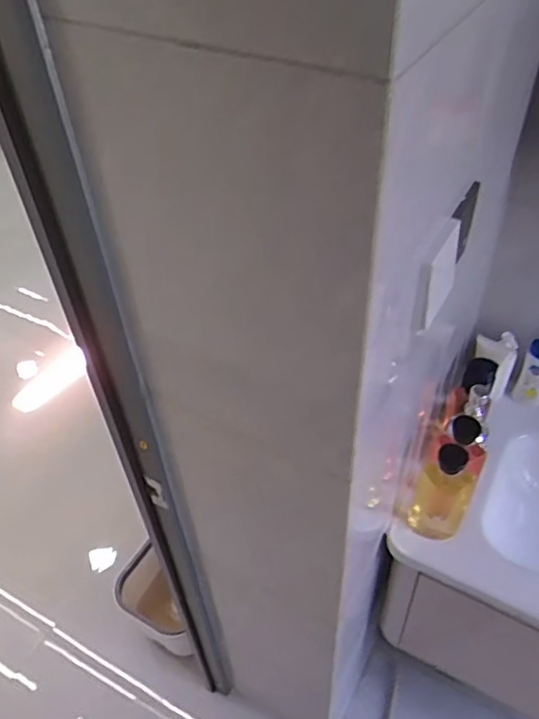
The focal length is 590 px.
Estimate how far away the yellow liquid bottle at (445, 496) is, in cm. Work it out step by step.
Endpoints: (458, 444), (427, 537)
Actual size ~ 16.4 cm
Apparent size = sqrt((458 - 427)**2 + (537 - 444)**2) = 98 px
Depth = focal length * actual size / apparent size = 590 * 16.4 / 98 = 98.7 cm
